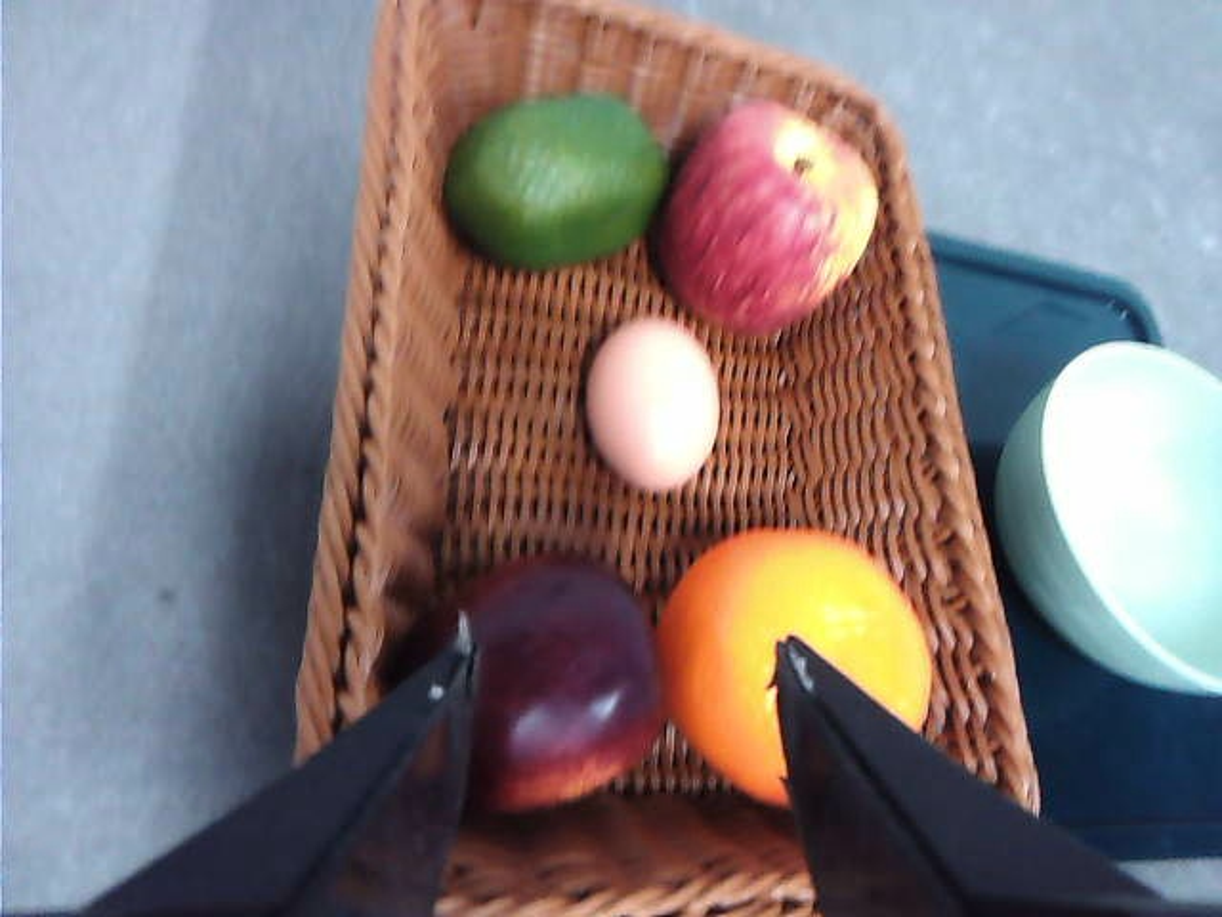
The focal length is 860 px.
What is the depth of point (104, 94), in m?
0.29
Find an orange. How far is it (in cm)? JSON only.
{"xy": [770, 583], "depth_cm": 23.5}
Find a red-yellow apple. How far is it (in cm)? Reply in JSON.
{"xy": [774, 199], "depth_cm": 27.7}
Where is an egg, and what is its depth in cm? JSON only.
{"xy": [652, 386], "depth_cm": 27.1}
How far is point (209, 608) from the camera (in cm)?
24.5
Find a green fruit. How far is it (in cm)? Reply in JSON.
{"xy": [558, 180], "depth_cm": 27.0}
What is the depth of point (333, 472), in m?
0.21
